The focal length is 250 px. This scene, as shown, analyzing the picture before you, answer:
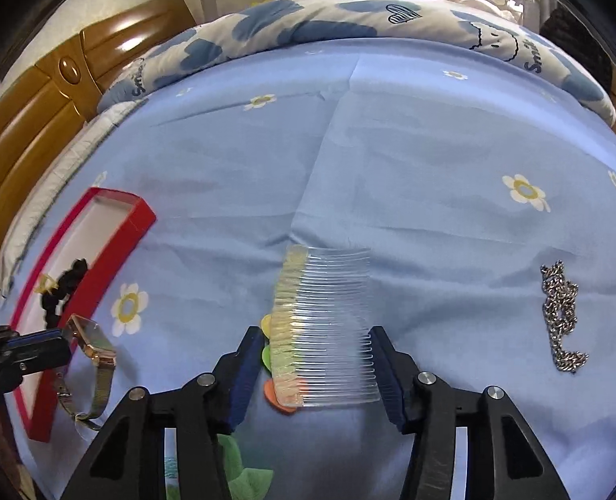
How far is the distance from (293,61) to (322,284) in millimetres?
513

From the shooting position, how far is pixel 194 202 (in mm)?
198

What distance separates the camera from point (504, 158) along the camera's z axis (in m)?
0.169

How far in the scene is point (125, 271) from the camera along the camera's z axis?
17.2 centimetres

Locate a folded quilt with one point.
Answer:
[308, 22]

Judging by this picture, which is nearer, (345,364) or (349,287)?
(345,364)

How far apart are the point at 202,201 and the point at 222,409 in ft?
0.568

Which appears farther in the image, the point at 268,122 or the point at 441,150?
the point at 268,122

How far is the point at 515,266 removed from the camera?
0.117 meters

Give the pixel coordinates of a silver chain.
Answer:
(561, 318)

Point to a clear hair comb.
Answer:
(322,326)

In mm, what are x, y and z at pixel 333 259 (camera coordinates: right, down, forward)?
(15, 5, 141)

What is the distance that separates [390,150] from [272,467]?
0.764 ft

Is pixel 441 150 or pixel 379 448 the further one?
pixel 441 150

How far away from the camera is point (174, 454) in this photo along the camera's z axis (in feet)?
0.284

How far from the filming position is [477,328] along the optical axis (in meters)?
0.103

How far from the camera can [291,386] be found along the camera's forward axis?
102mm

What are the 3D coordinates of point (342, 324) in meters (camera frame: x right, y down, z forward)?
(0.017, 0.037, 0.120)

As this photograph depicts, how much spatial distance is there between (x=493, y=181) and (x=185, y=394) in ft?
0.781

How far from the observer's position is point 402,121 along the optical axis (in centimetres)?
21.4
